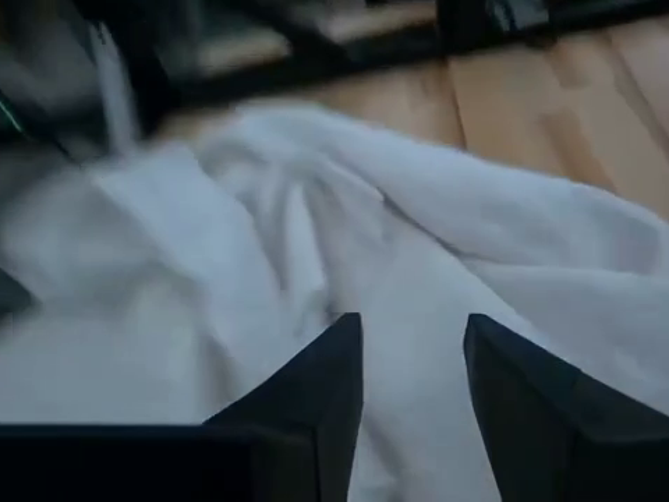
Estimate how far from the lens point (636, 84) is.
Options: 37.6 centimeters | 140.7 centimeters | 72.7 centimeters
37.6 centimeters

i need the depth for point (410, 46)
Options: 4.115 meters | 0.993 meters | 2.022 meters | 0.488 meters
0.488 meters

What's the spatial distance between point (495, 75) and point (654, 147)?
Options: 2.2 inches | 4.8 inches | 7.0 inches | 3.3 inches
7.0 inches

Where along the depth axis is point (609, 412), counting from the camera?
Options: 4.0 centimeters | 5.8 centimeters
5.8 centimeters

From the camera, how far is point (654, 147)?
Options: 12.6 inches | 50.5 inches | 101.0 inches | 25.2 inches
12.6 inches

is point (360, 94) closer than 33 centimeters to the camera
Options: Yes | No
No

